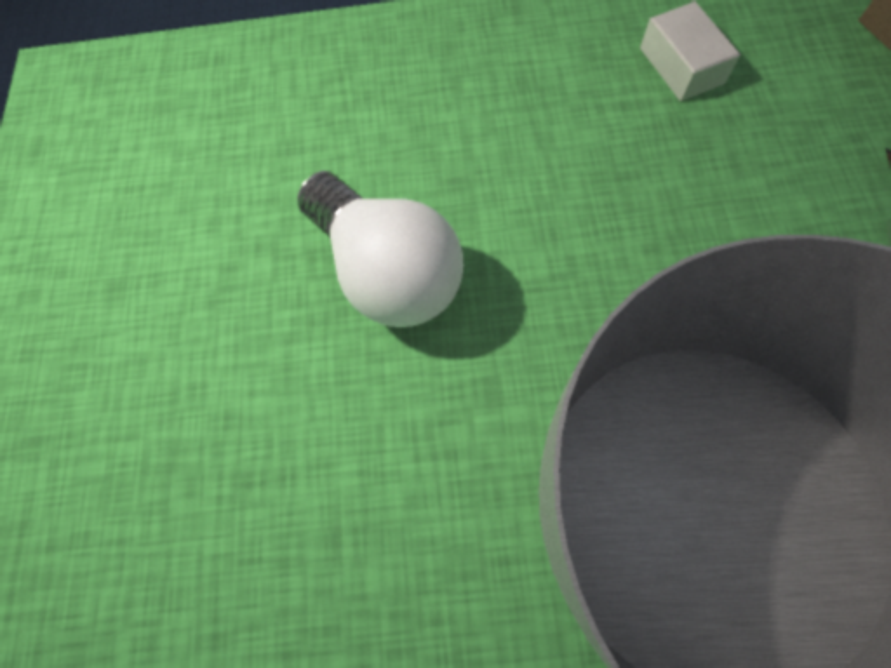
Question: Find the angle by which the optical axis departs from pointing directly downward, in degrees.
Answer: ~20 deg

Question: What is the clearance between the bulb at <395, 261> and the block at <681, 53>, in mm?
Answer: ~162 mm

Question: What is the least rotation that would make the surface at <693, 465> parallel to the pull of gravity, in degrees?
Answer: ~90 deg

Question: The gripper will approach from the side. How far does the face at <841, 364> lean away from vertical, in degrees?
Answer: ~5 deg

